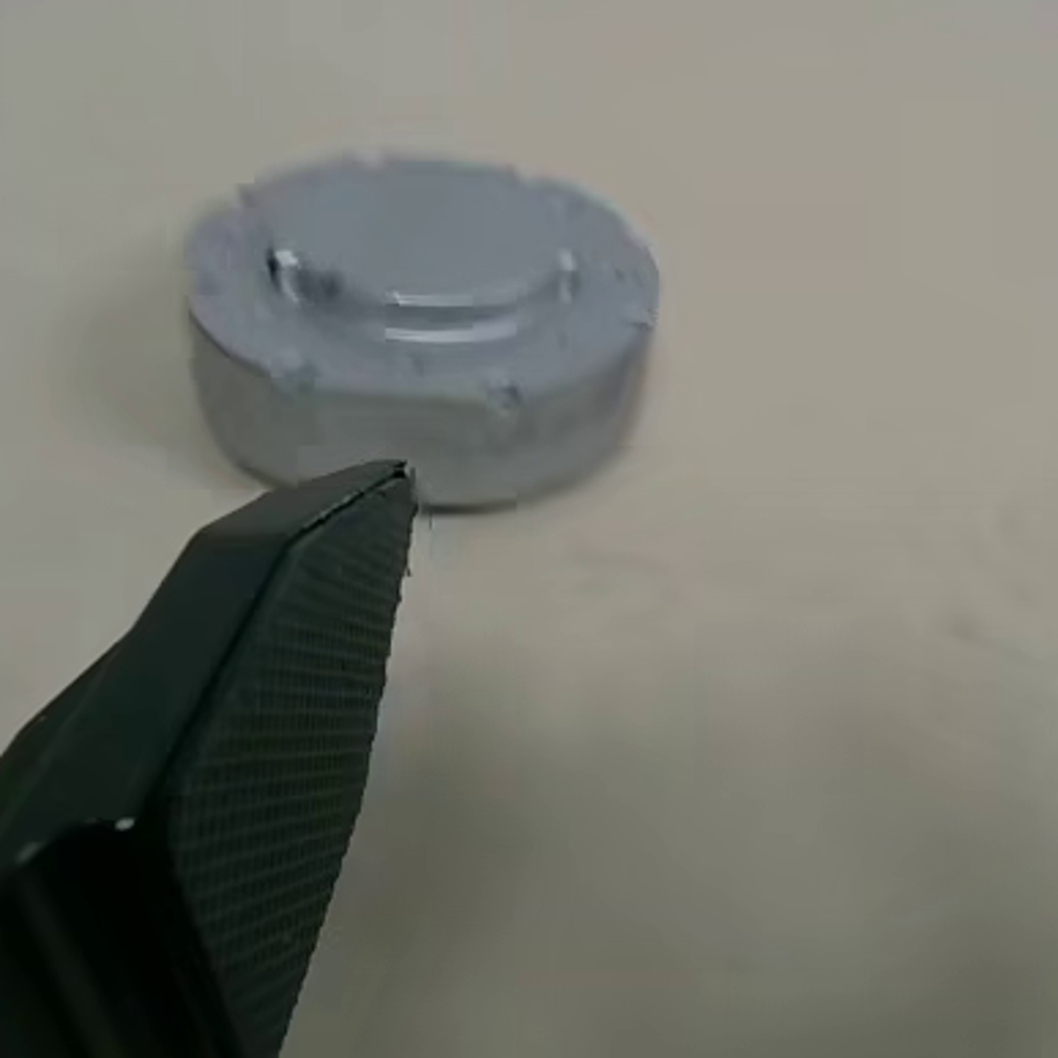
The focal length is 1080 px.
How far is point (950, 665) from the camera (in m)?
0.155
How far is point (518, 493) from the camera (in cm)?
17.8
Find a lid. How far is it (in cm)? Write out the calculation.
Location: (422, 263)
Opposite edges: (190, 333), (654, 333)
Size in the image = 654 − 190 = 464 px
Real size ≈ 7.2 cm
Depth = focal length × real size / size in the image = 1080 × 7.2 / 464 = 16.8 cm
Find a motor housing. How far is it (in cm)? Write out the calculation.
Location: (416, 419)
Opposite edges: (190, 332), (654, 332)
Size in the image = 654 − 190 = 464 px
Real size ≈ 7.2 cm
Depth = focal length × real size / size in the image = 1080 × 7.2 / 464 = 16.8 cm
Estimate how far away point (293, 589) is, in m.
0.072
